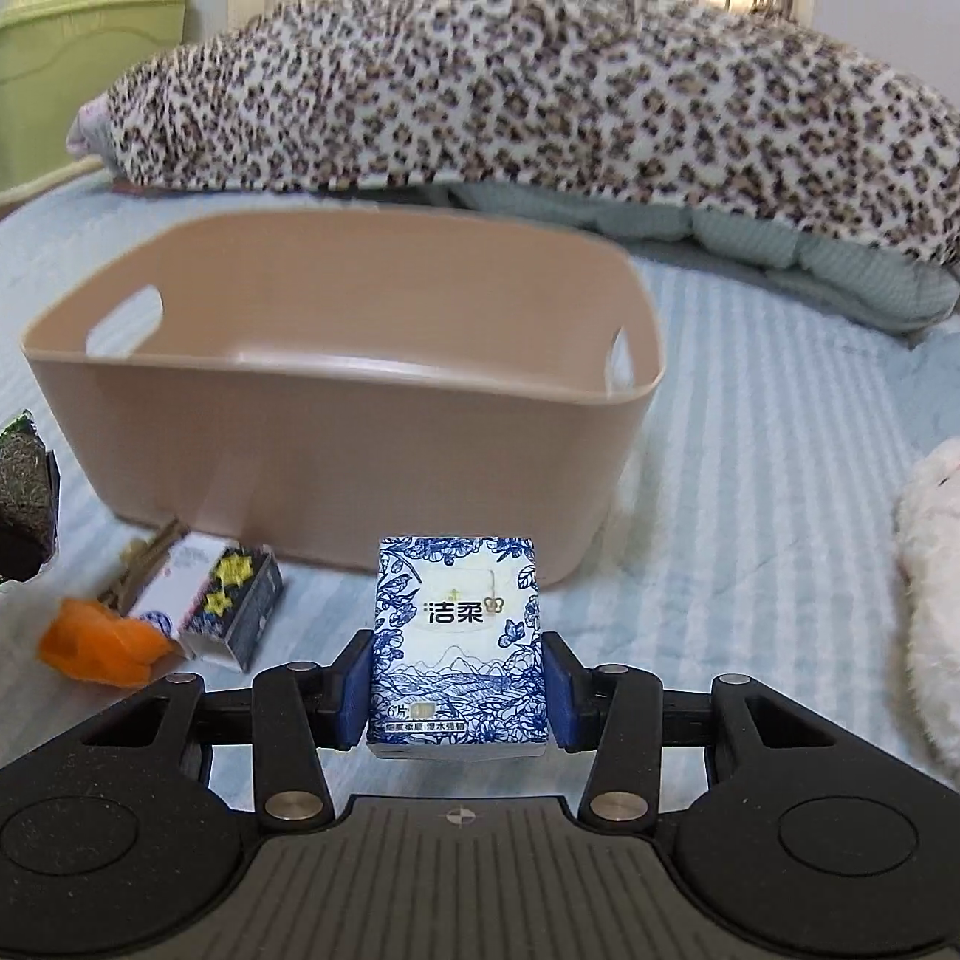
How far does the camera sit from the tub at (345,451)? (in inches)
approximately 7.6 inches
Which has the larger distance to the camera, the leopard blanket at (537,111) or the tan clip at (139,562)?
the leopard blanket
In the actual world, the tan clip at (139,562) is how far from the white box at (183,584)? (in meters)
approximately 0.033 meters
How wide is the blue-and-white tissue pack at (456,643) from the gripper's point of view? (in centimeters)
approximately 3.9 centimeters
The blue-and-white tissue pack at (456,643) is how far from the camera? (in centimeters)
approximately 12.7 centimeters
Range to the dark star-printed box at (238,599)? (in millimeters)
approximately 213 millimeters
